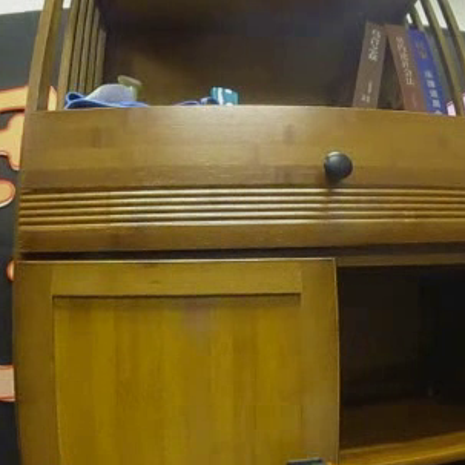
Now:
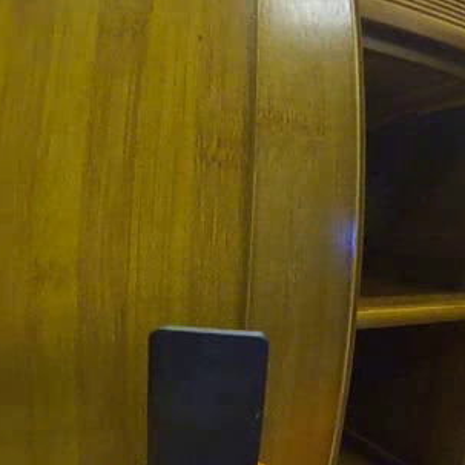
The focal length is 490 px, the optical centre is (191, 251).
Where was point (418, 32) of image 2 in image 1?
[454, 241]
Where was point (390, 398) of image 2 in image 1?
out of view
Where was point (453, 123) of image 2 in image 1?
out of view
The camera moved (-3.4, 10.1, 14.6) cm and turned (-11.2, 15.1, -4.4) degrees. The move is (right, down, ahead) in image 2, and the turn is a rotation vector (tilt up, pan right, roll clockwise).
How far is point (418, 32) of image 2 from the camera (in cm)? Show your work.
Match in image 1: (454, 241)
Lens distortion: too large to triangulate
Depth by eye: about 30.3 cm
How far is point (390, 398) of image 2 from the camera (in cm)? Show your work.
Match in image 1: out of view, so can't triangulate
Depth by eye: about 54.8 cm
